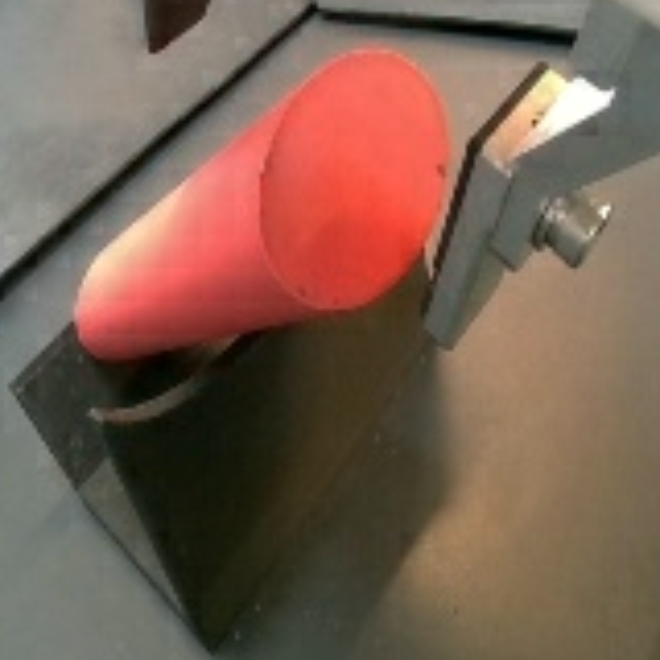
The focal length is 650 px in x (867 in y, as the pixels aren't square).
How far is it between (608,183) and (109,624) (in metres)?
0.230

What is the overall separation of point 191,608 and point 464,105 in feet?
0.787

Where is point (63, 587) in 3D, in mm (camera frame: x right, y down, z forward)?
(-93, 67, 220)

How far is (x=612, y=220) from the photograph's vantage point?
0.862 feet

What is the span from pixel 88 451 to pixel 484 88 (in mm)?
240

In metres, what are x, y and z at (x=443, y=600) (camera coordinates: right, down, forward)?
(0.031, 0.056, 0.188)

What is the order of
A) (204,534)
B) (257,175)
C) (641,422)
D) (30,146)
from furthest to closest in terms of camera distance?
(30,146) → (641,422) → (204,534) → (257,175)

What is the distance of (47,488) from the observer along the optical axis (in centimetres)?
25.0

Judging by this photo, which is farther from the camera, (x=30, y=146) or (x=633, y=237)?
(x=30, y=146)

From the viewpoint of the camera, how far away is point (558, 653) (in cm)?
17.4

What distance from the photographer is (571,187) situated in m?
0.106

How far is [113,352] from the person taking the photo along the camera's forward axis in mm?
225

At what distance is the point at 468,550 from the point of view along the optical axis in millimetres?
196

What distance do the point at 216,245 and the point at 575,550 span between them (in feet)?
0.397

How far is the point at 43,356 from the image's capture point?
24.0 centimetres

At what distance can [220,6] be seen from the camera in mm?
439

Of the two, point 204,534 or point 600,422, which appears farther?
point 600,422

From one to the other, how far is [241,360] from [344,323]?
44 millimetres

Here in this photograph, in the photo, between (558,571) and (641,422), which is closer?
(558,571)

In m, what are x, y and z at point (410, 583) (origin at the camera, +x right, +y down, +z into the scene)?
(0.023, 0.055, 0.194)

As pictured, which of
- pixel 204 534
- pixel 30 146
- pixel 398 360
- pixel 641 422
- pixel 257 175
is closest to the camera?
pixel 257 175

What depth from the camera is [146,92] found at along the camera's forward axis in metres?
0.402

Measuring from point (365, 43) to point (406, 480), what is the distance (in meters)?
0.267
